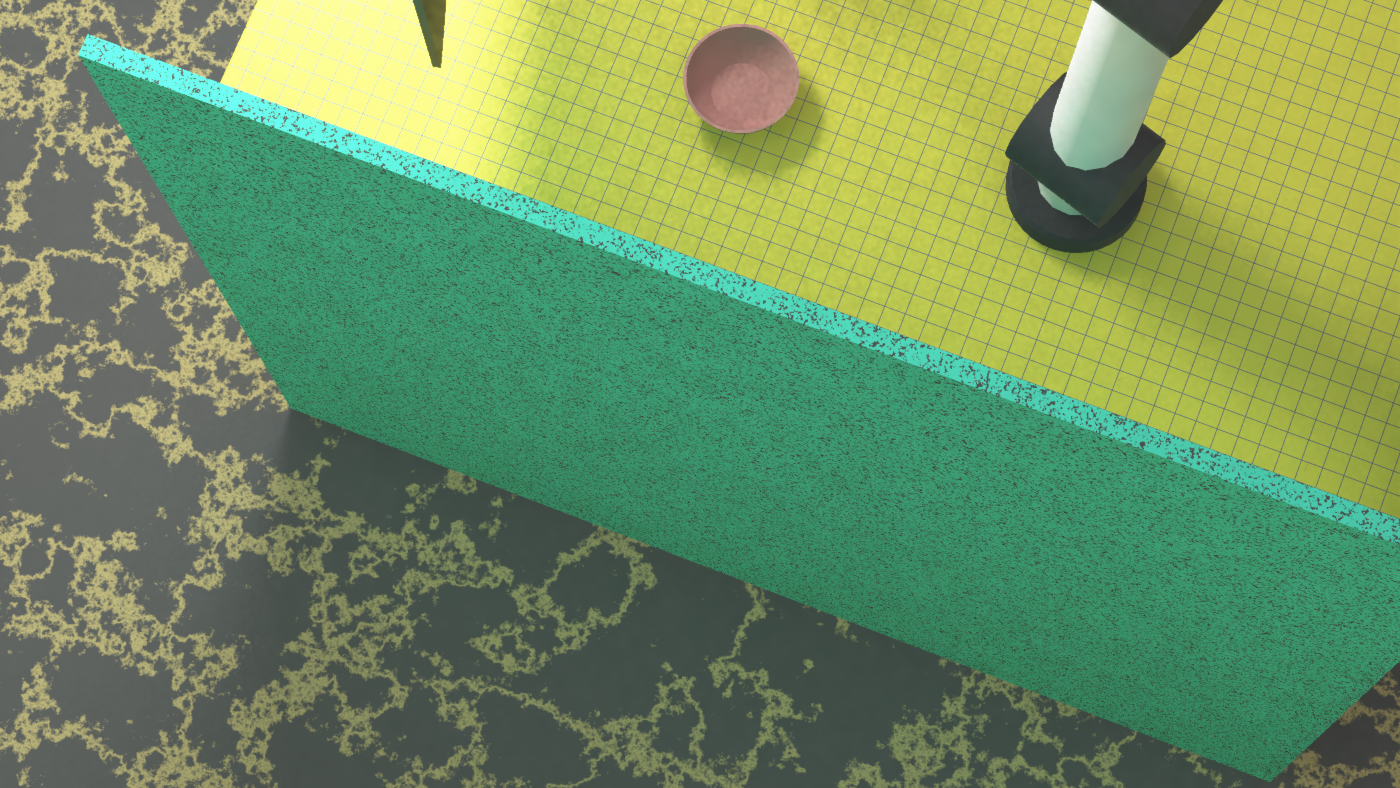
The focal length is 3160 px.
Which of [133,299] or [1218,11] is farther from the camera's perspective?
[133,299]

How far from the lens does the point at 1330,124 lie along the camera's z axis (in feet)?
9.871

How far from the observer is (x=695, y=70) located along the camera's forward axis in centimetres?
301.4

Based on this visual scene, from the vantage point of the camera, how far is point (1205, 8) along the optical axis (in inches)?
99.79

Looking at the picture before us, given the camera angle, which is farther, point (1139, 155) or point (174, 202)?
point (174, 202)

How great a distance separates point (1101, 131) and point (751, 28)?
1.334 feet

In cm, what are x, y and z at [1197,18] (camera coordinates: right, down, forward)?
(39.9, -30.1, 253.5)

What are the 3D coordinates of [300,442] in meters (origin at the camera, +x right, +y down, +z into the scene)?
(-0.482, 0.058, 3.810)

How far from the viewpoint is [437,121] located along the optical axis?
9.953 ft

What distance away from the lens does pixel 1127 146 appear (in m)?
2.815

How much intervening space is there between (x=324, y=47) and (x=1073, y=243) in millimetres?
745

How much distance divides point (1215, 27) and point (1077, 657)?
0.754 m

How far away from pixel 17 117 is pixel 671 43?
3.947ft

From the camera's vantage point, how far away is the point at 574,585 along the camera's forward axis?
12.324 ft

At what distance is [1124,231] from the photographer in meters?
2.970

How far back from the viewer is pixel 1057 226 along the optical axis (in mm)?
2953

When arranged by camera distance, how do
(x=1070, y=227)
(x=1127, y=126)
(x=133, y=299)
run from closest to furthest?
1. (x=1127, y=126)
2. (x=1070, y=227)
3. (x=133, y=299)

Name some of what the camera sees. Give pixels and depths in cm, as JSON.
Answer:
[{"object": "bowl", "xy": [741, 78], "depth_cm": 303.2}]
